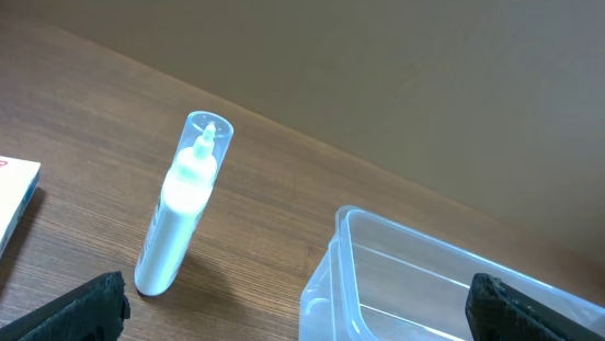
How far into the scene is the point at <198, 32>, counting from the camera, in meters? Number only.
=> 0.537
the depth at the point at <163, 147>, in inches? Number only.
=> 16.3
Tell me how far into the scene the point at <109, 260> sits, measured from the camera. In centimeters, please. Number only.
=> 26.7
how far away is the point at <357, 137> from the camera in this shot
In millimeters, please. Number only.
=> 620
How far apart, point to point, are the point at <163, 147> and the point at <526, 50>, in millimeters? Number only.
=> 537
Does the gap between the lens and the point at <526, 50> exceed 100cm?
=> no
